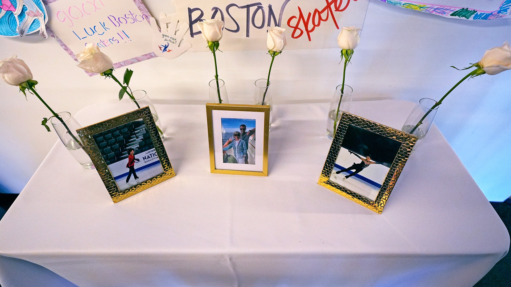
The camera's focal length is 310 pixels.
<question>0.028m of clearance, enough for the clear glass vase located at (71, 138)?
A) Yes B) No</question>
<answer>B)</answer>
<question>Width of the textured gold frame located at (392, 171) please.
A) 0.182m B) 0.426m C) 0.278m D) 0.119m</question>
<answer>A)</answer>
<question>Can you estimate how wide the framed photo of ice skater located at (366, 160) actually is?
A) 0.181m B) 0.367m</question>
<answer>A)</answer>
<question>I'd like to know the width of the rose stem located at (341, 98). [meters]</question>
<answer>0.005m</answer>
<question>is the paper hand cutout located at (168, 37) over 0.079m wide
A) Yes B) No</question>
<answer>A)</answer>
